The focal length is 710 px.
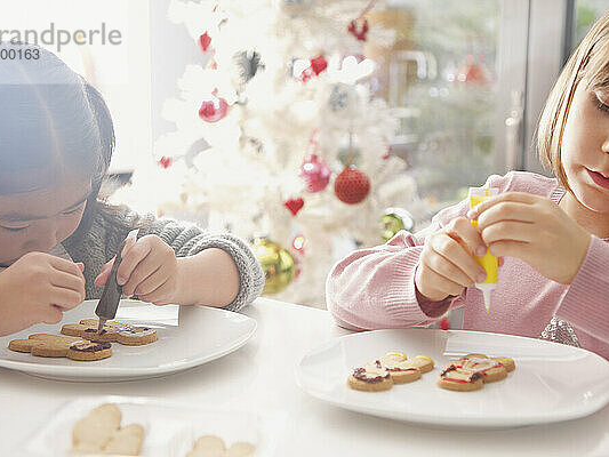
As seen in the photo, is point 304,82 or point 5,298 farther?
point 304,82

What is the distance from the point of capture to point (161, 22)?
1.98 meters

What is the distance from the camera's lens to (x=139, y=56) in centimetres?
174

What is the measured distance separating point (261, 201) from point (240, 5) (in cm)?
56

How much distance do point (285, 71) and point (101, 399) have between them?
5.14 ft

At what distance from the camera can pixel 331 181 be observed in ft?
7.03

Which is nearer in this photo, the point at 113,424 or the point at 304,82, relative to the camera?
the point at 113,424

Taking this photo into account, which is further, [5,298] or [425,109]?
[425,109]

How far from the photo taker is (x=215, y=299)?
0.94m

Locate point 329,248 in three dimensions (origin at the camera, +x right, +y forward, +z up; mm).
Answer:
(78, 2190, -62)

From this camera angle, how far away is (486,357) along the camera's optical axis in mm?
718

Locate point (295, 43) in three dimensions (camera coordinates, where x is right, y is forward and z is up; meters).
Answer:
(-0.03, 2.06, 0.54)

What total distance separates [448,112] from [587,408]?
6.82 feet

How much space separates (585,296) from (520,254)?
3.2 inches

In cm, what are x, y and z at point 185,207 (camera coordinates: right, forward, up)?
(-34, 204, 6)

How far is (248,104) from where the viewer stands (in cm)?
206

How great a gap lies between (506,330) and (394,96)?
1706 mm

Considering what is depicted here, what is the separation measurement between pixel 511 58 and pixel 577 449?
1.99 meters

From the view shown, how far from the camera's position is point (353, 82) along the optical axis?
2.12m

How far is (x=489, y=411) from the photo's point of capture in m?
0.58

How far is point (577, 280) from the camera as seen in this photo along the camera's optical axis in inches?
27.6

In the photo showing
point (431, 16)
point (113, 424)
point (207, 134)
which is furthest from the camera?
point (431, 16)

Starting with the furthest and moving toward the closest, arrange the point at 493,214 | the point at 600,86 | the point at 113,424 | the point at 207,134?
the point at 207,134 > the point at 600,86 > the point at 493,214 > the point at 113,424
